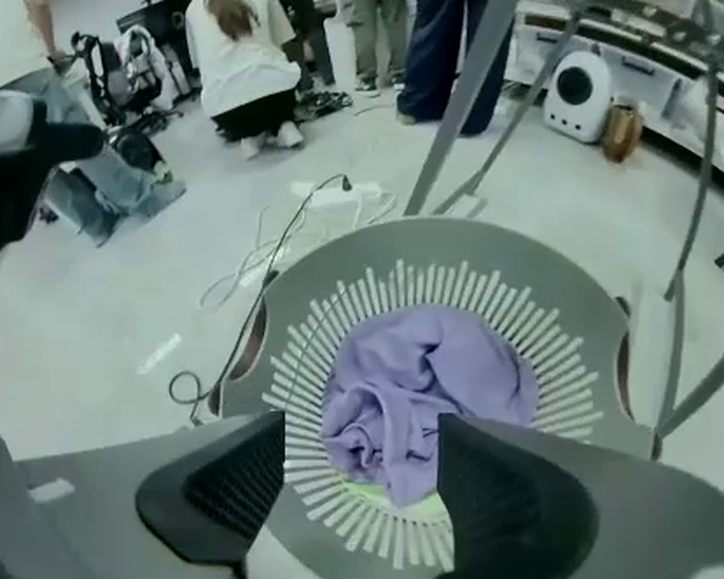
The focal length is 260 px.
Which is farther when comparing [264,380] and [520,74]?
[520,74]

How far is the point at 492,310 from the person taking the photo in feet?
1.07

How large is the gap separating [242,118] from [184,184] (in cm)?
50.4

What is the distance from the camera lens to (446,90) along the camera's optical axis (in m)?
1.00

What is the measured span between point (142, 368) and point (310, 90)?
237.8 cm

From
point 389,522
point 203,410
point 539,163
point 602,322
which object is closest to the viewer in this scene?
point 602,322

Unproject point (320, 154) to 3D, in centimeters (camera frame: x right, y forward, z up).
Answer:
(-17.6, 105.6, 58.0)

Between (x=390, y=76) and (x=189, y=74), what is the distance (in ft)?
12.35

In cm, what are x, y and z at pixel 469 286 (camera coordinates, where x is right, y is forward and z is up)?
(13.8, 32.6, 0.4)

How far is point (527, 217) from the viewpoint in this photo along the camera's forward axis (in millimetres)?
689

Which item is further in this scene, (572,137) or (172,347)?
(572,137)

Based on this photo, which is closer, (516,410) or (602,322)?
(602,322)

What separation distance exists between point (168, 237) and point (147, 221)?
0.28 metres

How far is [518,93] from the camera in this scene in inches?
52.81

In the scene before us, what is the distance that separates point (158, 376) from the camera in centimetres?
53.3

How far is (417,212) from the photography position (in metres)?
0.39

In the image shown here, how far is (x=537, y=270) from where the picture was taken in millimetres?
251

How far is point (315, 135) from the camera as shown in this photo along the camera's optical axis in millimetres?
1209

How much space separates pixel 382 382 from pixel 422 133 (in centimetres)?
112.8

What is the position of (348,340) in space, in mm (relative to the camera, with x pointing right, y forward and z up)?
(-18, 357, -69)

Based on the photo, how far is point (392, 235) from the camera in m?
0.29

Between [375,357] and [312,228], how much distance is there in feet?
1.70

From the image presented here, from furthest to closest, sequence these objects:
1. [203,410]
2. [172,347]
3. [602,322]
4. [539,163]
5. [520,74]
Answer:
[520,74] → [539,163] → [172,347] → [203,410] → [602,322]
